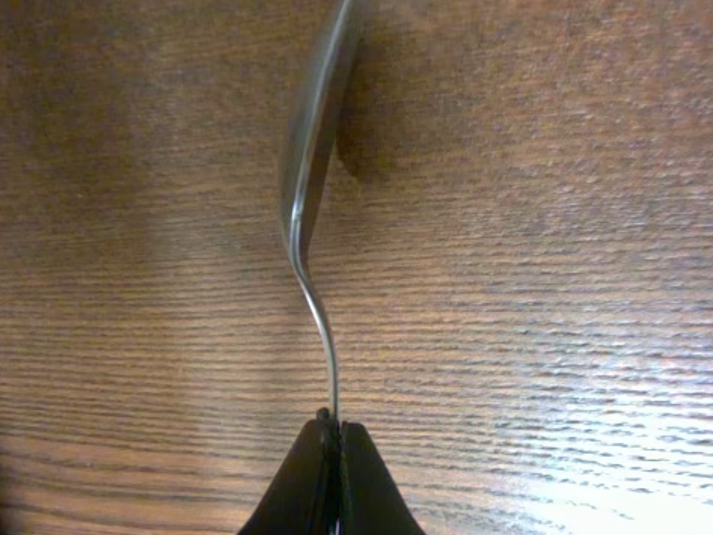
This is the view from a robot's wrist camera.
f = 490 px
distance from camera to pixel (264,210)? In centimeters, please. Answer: around 12.3 cm
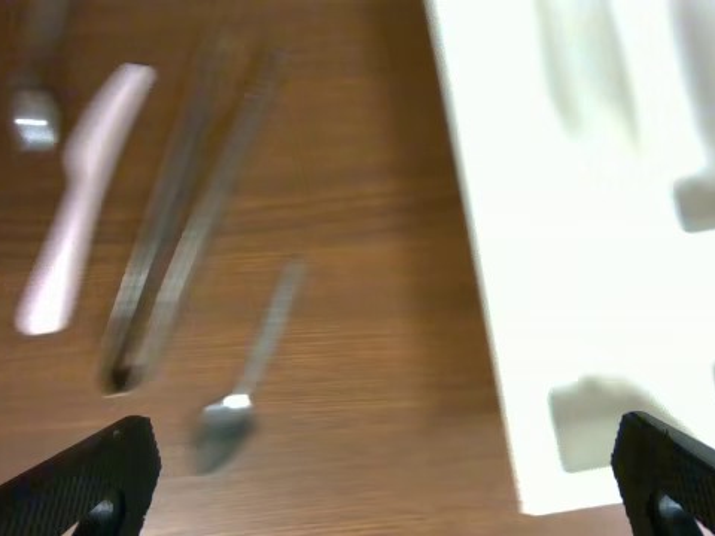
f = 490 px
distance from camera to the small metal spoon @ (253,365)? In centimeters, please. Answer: around 28.9 cm
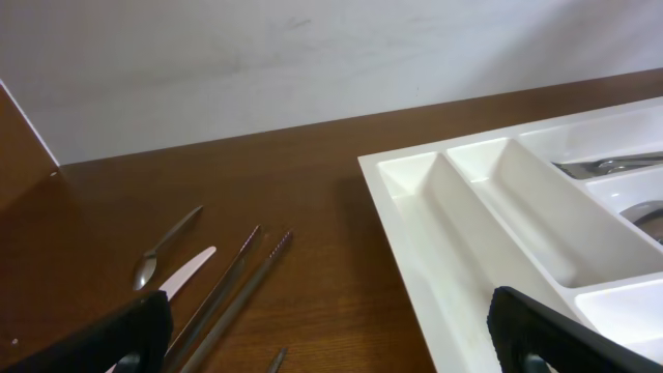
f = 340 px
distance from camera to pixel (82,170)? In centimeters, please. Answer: around 62.5 cm
